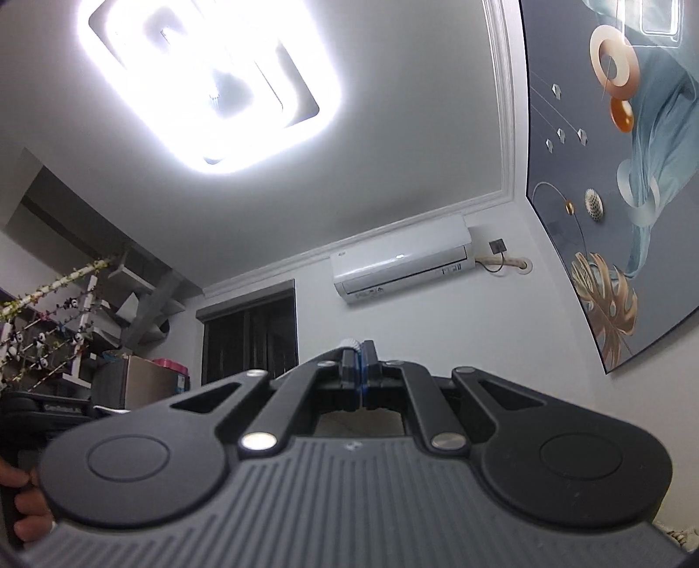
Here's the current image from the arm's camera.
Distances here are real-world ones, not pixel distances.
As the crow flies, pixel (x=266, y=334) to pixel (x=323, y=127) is 4.8 ft.
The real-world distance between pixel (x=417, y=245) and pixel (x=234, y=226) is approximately 3.7 ft.
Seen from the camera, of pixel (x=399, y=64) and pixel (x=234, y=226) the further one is pixel (x=234, y=226).
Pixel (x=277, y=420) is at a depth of 0.2 ft.
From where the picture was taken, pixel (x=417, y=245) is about 6.0 ft away.
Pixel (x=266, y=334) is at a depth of 7.4 ft.
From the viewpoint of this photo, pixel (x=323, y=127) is 4.8 ft away.
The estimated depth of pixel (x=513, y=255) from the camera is 5.8 ft.
